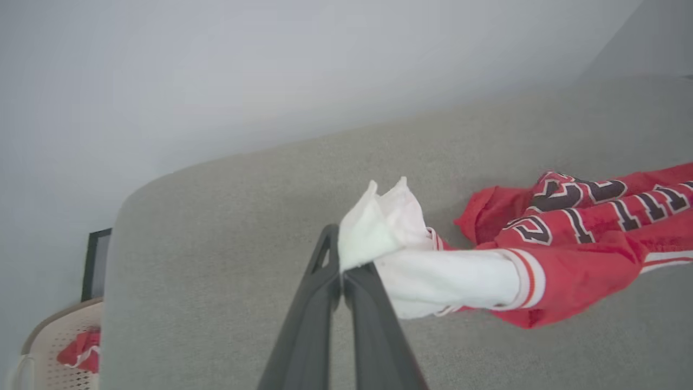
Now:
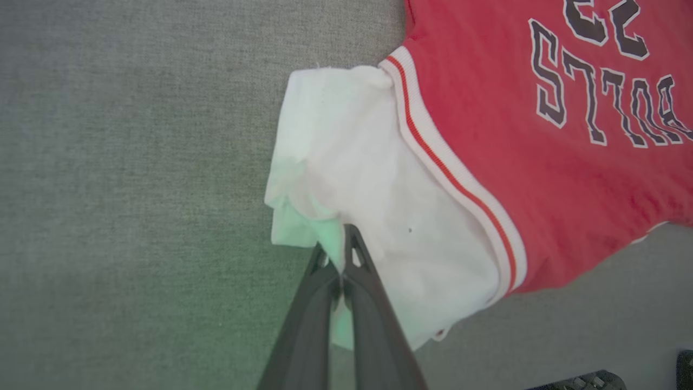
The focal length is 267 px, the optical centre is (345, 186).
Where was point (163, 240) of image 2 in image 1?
out of view
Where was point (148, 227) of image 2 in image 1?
out of view
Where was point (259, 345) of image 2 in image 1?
out of view
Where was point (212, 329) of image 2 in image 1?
out of view
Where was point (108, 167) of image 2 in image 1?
out of view
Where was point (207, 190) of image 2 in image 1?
out of view
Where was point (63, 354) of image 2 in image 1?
out of view
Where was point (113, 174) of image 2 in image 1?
out of view
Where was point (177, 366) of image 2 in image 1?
out of view
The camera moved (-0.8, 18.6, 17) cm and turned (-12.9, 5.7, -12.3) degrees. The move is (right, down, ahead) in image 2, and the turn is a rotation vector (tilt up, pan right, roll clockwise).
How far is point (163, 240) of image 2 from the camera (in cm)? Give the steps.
In image 1: out of view, so can't triangulate
Depth ~ 11.8 cm
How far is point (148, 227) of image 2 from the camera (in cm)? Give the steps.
In image 1: out of view, so can't triangulate
Depth ~ 11.7 cm
